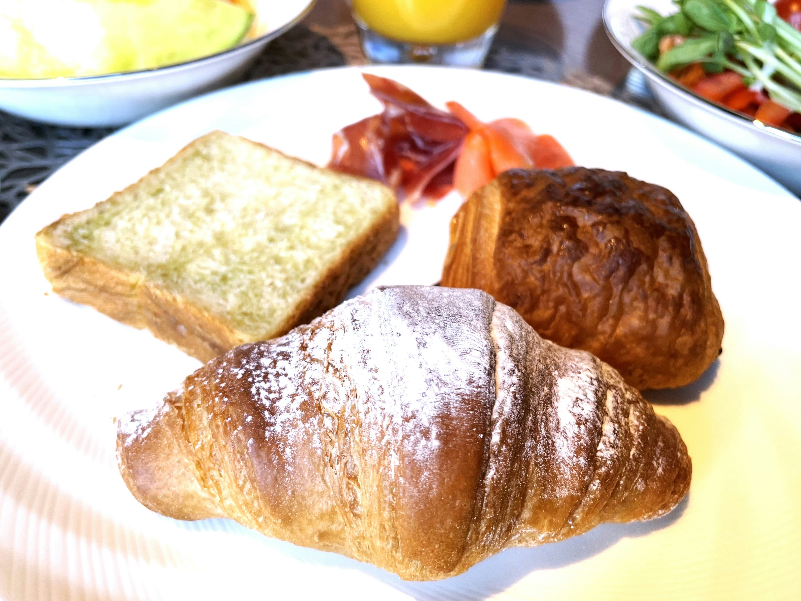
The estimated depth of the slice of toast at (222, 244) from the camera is 224 mm.
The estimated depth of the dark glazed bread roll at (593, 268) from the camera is 191 mm.
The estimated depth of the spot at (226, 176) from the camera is 246 mm.
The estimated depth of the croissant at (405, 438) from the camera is 157 mm.
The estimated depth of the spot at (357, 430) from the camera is 160 mm.
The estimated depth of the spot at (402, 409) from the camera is 158 mm.
